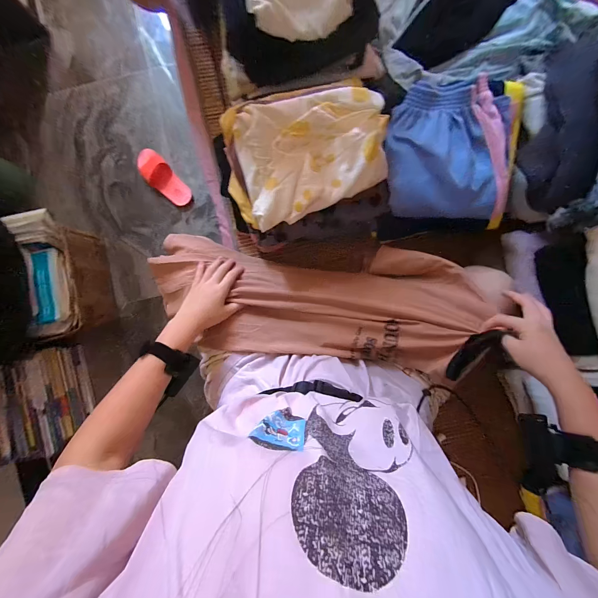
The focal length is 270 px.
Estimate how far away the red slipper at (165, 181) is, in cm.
95.4
